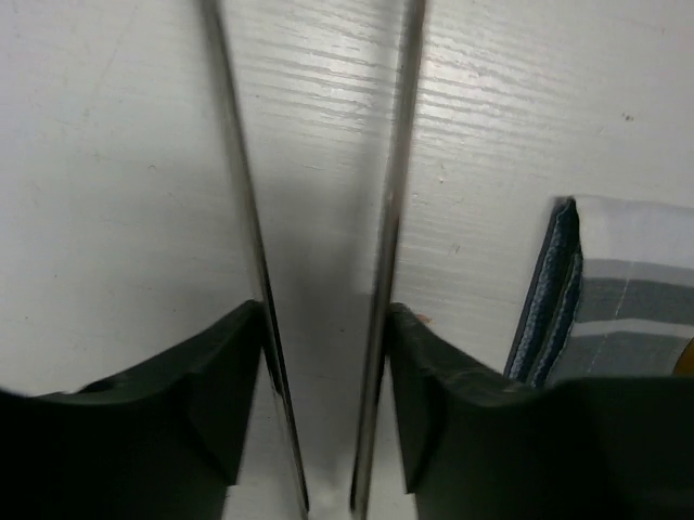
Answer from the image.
- estimated depth of the spot at x=91, y=333: 15.8 centimeters.
- distance from camera to the spot at x=517, y=336: 16.5 centimeters.
- the spot at x=174, y=382 depth value: 7.8 centimeters.
- Distance (the spot at x=517, y=336, the spot at x=220, y=116): 13.6 centimeters.
- viewer distance to the spot at x=532, y=140: 14.7 centimeters.
- the spot at x=91, y=333 / the spot at x=577, y=263 distance: 17.4 centimeters.
- sensor-to-spot at x=220, y=116 distance: 14.0 centimeters.
